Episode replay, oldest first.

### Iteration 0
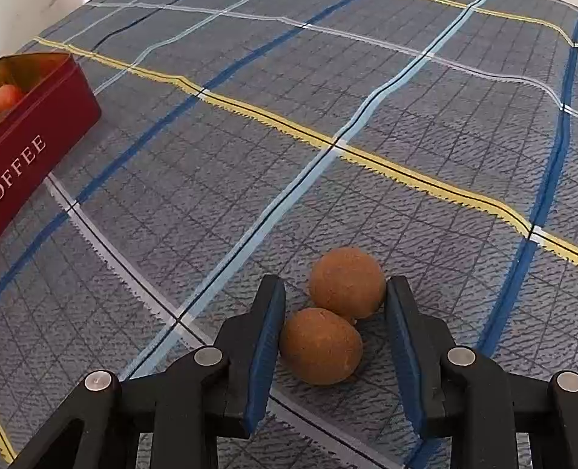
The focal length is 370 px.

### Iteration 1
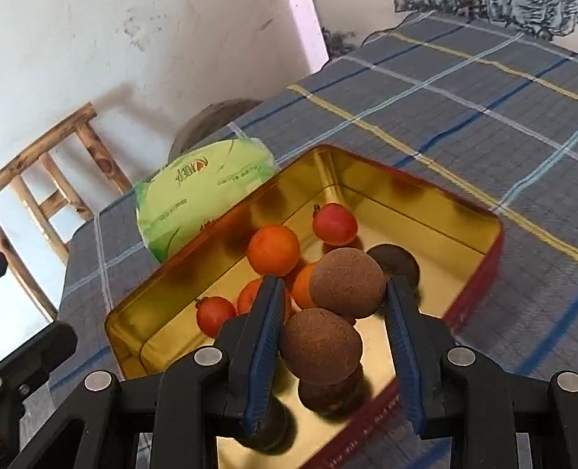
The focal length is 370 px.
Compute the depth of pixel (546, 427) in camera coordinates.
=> roughly 5.8 cm
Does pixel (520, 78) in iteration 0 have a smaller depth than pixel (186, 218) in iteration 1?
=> yes
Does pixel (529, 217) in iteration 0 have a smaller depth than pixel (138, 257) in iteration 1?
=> yes
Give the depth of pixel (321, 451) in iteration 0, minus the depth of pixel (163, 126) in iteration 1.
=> -85.8 cm
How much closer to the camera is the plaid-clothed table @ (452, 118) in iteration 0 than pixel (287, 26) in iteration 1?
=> 81.9 cm
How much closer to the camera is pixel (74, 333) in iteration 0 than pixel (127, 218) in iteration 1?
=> 27.5 cm
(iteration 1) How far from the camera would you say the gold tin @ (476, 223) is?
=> roughly 22.7 cm
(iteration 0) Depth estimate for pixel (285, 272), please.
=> roughly 14.5 cm
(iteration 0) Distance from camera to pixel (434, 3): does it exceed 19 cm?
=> yes
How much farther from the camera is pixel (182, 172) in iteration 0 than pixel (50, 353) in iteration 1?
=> 5.2 cm
